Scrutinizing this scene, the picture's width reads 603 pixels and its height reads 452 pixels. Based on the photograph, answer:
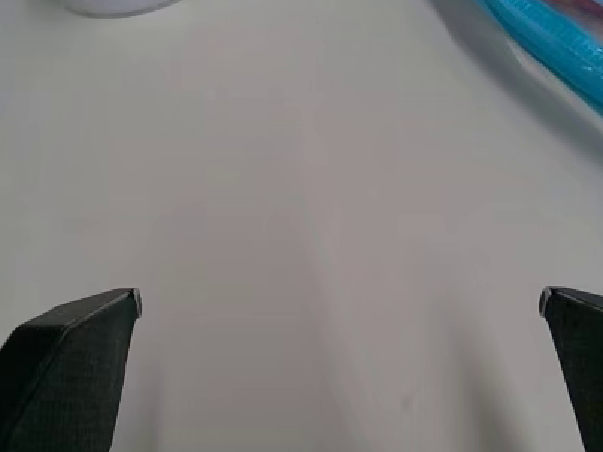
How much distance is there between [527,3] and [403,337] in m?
0.122

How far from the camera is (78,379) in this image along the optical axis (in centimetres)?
7.4

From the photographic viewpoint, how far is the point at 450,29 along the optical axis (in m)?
0.231

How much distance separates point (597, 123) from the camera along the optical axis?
0.631 ft

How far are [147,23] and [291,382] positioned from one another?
17.6 centimetres

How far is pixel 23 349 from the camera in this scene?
0.224 feet

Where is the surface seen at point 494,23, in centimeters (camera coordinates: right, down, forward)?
(7.4, -7.7, 22.9)

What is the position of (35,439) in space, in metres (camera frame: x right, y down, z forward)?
(-0.029, 0.023, 0.062)

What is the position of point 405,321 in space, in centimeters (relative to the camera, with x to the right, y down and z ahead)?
(2.7, 2.5, 15.5)

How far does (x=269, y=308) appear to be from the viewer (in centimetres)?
16.1

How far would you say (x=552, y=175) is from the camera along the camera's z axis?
0.603 ft

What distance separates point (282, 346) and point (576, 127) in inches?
4.73

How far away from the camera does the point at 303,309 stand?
16.0 centimetres

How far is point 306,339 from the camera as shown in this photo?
15.4 cm

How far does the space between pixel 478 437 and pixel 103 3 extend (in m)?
0.221

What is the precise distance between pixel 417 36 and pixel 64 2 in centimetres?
15.4

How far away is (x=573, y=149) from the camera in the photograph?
18.8cm
